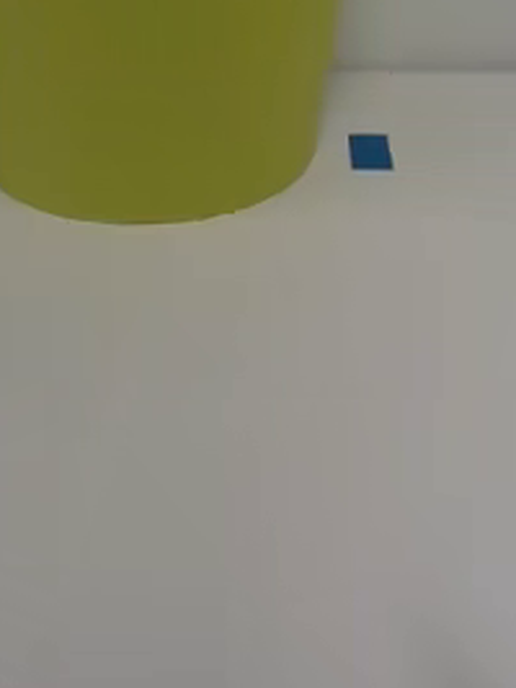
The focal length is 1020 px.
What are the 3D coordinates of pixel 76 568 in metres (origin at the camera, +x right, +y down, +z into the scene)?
(-0.048, 0.058, 0.269)

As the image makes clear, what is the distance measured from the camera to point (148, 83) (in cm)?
37.5

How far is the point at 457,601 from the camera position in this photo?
26.7 centimetres

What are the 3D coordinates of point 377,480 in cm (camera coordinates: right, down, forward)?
(3.4, 3.9, 30.0)

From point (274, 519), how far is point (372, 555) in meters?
0.028

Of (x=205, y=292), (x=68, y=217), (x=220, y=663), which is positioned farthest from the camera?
(x=68, y=217)

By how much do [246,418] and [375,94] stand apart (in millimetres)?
271

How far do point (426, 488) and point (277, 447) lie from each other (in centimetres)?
4.5

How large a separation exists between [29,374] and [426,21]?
33.5 centimetres

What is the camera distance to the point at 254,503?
29.1 cm

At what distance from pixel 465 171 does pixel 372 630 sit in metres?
0.260

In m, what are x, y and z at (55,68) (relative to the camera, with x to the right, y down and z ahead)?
(-0.077, -0.105, 0.373)

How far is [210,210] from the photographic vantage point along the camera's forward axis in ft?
1.377

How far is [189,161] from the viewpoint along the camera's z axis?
40.1 cm

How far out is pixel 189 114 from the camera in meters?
0.388

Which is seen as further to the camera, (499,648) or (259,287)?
(259,287)

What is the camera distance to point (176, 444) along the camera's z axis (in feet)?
1.014

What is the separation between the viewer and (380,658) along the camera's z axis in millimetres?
251

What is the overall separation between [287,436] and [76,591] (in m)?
0.083

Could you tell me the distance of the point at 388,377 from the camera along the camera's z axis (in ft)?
1.110

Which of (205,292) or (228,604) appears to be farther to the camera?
(205,292)

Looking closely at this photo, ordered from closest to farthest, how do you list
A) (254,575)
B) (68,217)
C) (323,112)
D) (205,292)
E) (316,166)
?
(254,575) < (205,292) < (68,217) < (316,166) < (323,112)

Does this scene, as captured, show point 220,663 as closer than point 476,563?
Yes
